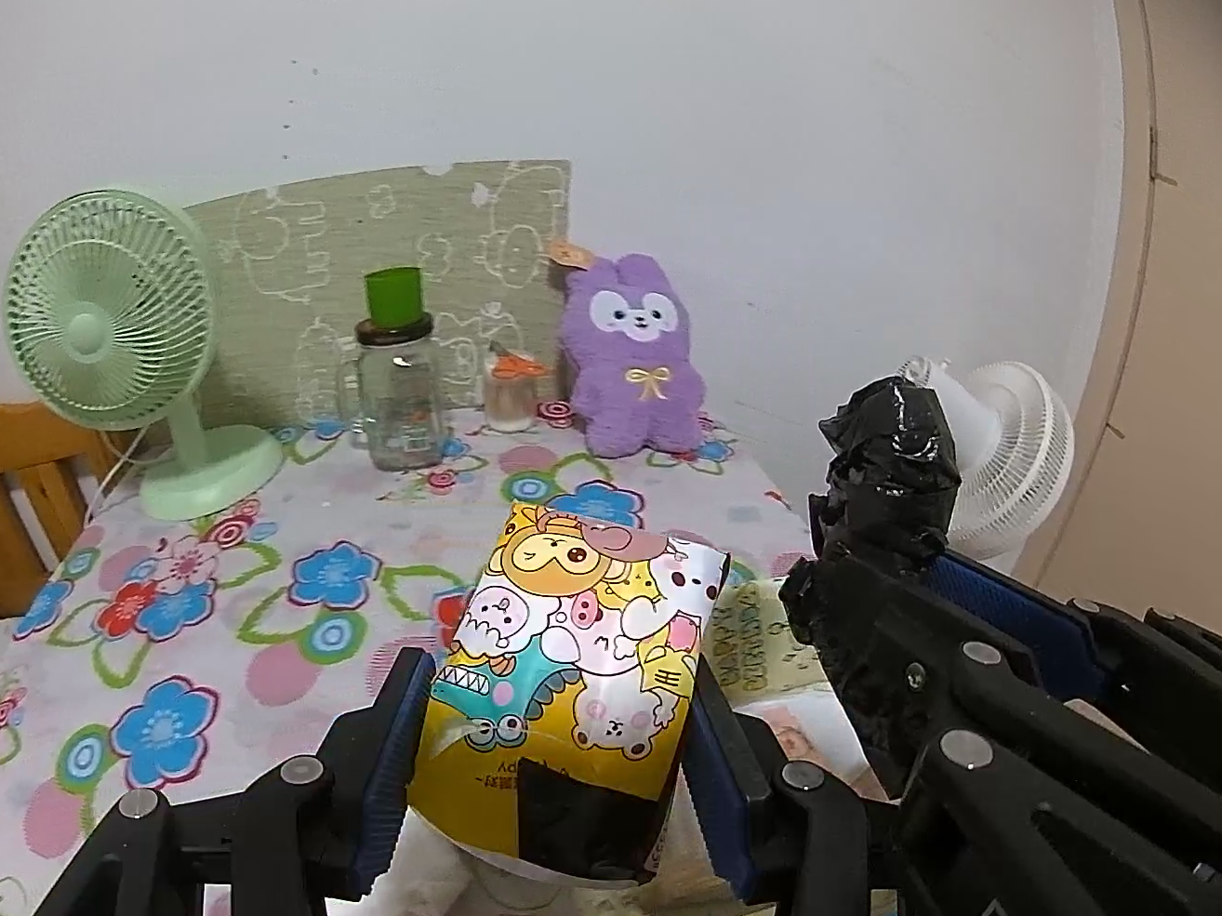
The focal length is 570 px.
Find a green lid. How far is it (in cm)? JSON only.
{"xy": [393, 294], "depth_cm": 45.8}
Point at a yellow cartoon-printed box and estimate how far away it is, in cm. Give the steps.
Location: (564, 684)
Opposite edges: (440, 662), (685, 722)
Size in the image = √((685 − 440)² + (722 − 662)²) = 252 px
Real size ≈ 4.7 cm
Distance = focal length × real size / size in the image = 570 × 4.7 / 252 = 10.6 cm
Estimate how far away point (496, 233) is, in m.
0.562
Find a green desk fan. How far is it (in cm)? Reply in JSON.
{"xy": [110, 294], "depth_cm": 31.5}
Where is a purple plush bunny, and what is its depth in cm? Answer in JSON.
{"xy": [626, 327], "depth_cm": 53.5}
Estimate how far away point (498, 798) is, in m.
0.090
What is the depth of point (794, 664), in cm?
27.9
